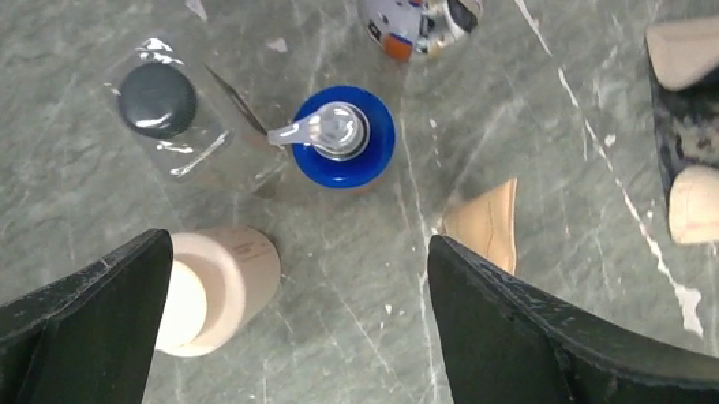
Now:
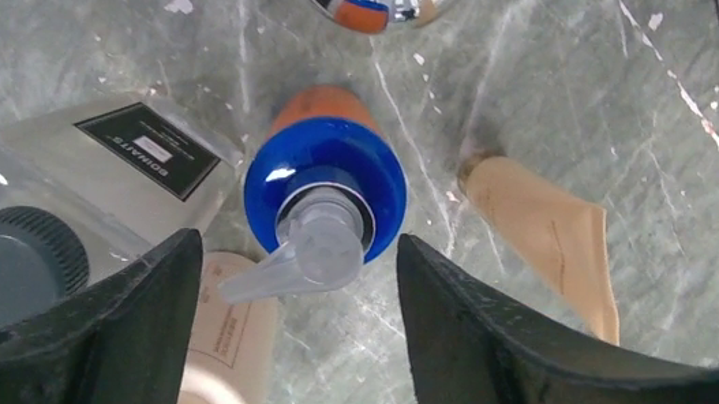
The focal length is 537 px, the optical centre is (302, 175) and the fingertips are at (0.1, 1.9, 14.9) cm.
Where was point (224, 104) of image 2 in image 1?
[286, 119]
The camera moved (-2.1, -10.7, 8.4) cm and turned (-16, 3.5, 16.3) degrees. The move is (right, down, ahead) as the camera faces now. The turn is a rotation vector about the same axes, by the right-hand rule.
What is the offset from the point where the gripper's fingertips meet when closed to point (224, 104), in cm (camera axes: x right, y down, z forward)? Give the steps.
Same point in image 1: (286, 119)
Lens distortion: small
Corrected for the turn = (286, 119) rotated by (16, -3.5, -16.3) degrees = (212, -28)
Disparity in y = -28 - 104 = -132 px
Pixels from centre = -28 - 175 = -203 px
Depth = (focal length · move down - pixels from centre · move ahead) / disparity = (537 · (-10.7) - (-203) · 8.4) / (-132) = (-5745.9 - (-1705.2)) / (-132) = -4040.7 / (-132) = 30.6 cm
Right of the camera = (x - centre x) · depth / focal length = (224 - 302) · 30.6 / 537 = -4.4 cm
Down from the camera = (y - centre y) · depth / focal length = (104 - 175) · 30.6 / 537 = -4.0 cm
From the fingertips = (right, down, depth) - fingertips = (-4.4, -4.0, 30.6) - (0.1, 1.9, 14.9) = (-4.5, -5.9, 15.7) cm
Would closing now pinch that exact spot? no
